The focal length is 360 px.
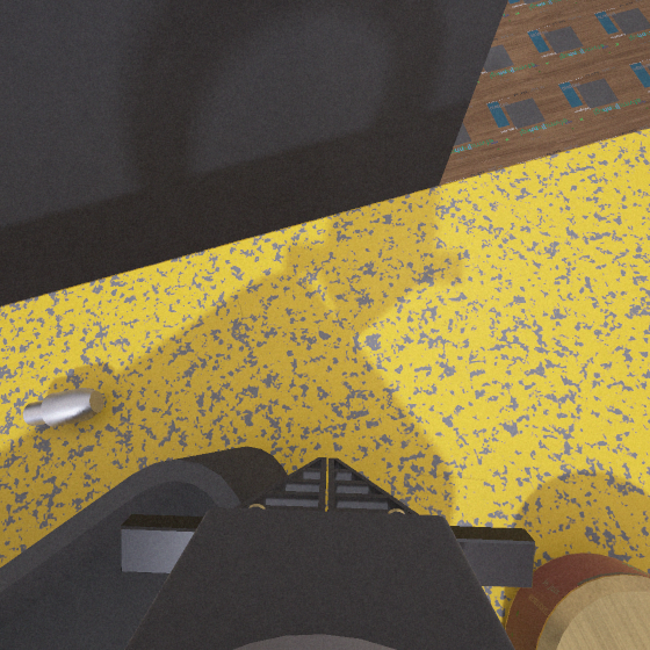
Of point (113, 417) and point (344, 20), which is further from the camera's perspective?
point (344, 20)

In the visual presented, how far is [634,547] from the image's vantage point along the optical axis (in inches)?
6.84

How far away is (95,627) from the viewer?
0.577 feet

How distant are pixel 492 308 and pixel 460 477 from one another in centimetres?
9.6

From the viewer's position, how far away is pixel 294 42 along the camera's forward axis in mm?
399

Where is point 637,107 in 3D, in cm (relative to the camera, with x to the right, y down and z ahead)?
(112.9, -78.6, 130.4)

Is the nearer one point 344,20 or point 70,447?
point 70,447

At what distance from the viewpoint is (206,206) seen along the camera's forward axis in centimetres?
61.1

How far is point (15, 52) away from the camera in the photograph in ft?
1.118

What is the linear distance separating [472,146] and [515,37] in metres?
0.554

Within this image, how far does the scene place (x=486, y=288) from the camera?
21.3cm

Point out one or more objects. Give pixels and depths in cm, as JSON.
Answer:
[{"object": "plug", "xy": [64, 407], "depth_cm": 19.1}]

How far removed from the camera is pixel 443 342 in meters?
0.206

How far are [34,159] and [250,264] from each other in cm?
41.8

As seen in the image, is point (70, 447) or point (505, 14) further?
point (505, 14)

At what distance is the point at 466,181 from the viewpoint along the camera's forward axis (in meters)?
0.234

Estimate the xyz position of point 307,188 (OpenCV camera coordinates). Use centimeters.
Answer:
(-3.2, -24.1, 63.8)

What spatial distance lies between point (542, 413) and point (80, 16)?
49.0 cm
